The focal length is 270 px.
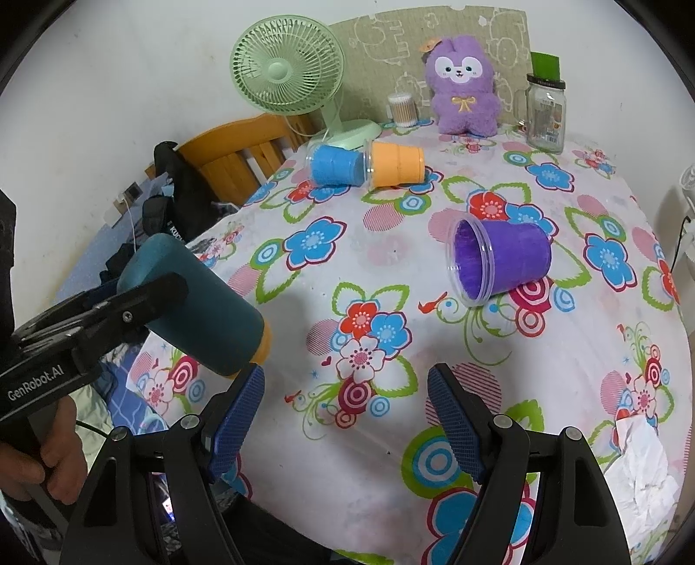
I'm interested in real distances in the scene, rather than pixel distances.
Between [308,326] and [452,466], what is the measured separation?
0.182m

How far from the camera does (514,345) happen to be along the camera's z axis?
0.184m

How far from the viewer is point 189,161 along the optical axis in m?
0.824

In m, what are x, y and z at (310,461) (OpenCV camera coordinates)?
(-0.028, 0.129, 0.181)

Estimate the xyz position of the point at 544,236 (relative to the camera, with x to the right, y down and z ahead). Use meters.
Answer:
(0.167, -0.051, 0.176)

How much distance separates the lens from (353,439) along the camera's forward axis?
18.4 cm

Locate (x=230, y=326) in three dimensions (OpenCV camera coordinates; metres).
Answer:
(-0.071, 0.018, 0.154)

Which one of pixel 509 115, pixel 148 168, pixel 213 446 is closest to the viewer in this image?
pixel 213 446

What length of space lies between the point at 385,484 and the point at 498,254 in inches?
7.17

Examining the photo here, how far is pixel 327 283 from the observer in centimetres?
28.7

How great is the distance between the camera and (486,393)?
173mm

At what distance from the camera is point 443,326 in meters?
0.216

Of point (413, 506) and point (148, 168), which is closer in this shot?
point (413, 506)

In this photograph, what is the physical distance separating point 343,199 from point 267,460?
1.130 ft

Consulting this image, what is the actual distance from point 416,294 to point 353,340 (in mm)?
73

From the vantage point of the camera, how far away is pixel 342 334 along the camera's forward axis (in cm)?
24.3

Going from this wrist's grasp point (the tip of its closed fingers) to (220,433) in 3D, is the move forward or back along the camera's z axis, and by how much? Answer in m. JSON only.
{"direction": "back", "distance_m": 0.060}

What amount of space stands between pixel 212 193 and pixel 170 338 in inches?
40.68

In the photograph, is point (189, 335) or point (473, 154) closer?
point (189, 335)

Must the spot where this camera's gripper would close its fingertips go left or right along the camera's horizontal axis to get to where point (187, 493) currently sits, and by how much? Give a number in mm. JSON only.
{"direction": "left", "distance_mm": 39}

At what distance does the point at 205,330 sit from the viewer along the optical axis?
0.465ft

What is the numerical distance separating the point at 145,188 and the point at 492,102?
4.801 feet

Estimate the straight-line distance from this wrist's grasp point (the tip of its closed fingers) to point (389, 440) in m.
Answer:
0.089

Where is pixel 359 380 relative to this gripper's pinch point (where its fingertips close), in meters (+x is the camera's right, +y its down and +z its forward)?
(0.011, 0.032, 0.083)

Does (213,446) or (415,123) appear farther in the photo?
(415,123)

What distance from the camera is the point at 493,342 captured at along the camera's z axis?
0.633ft

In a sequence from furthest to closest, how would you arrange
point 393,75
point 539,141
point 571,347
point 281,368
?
point 393,75
point 539,141
point 281,368
point 571,347
